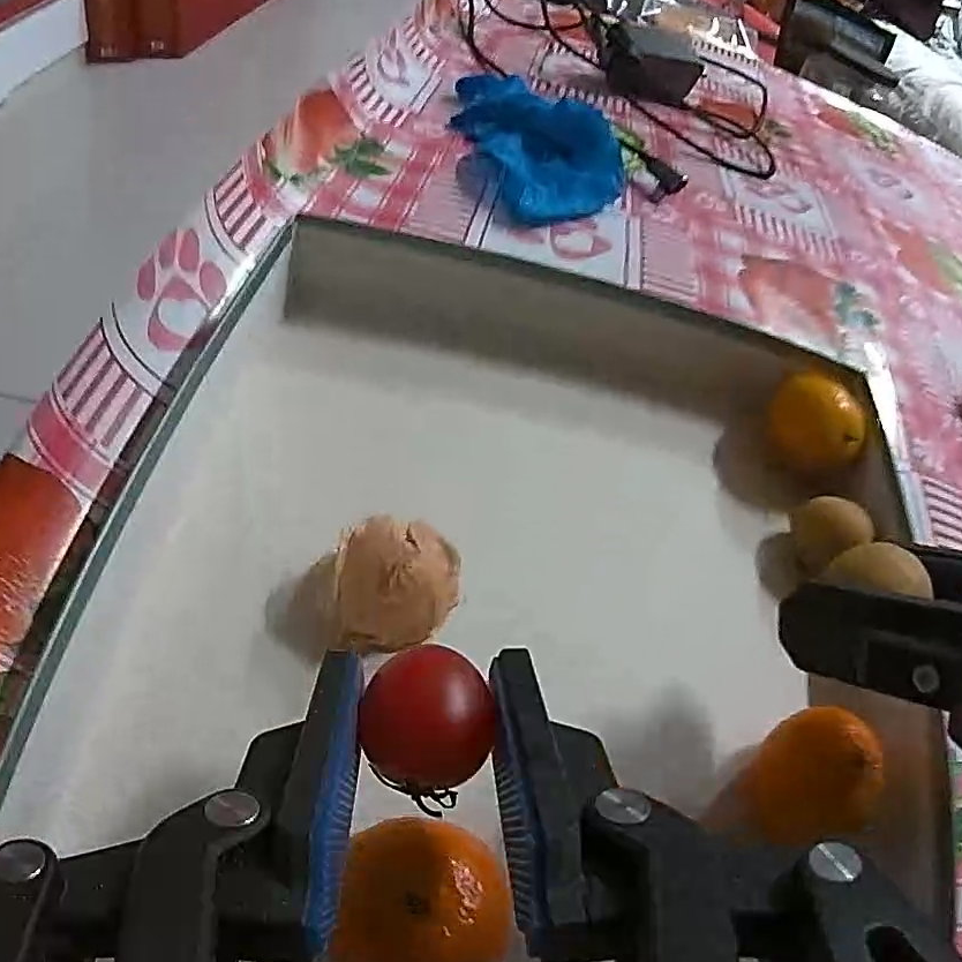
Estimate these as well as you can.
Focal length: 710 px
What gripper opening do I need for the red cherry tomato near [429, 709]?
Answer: 2.3 centimetres wide.
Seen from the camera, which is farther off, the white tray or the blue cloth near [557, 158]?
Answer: I think the blue cloth.
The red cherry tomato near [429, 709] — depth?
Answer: About 10.3 centimetres from the camera.
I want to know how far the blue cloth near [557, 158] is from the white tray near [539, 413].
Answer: About 17.1 centimetres, straight-line.
